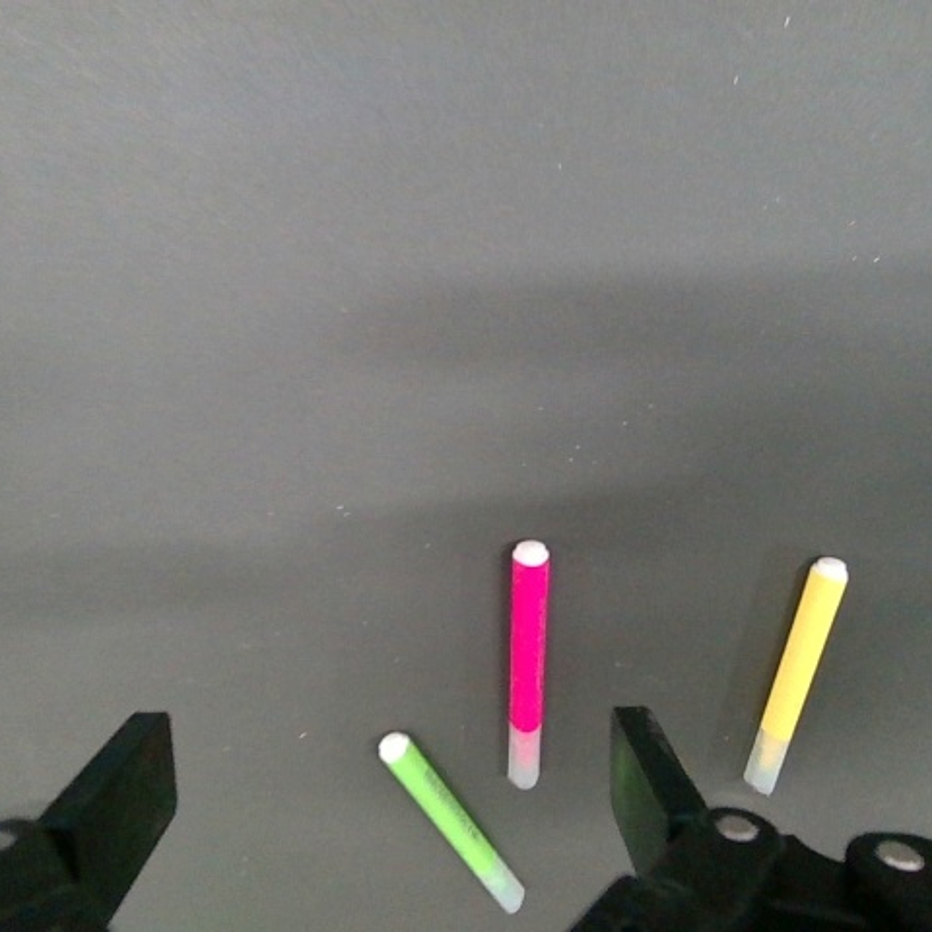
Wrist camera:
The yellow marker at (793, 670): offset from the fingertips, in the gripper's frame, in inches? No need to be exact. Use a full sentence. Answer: It's 7 inches right, 2 inches down and 7 inches forward in the gripper's frame.
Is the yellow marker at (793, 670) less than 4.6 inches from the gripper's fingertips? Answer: nope
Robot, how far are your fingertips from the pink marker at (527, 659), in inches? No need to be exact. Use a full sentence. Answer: From the end effector fingertips to the pink marker at (527, 659) it is 7 inches.
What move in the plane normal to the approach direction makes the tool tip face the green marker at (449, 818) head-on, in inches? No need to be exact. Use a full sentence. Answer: In the wrist camera view, aligning the jaws with the green marker at (449, 818) takes a move of 1 inch to the right and 5 inches down.
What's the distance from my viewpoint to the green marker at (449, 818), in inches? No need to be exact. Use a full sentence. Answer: The green marker at (449, 818) is at a depth of 15 inches.
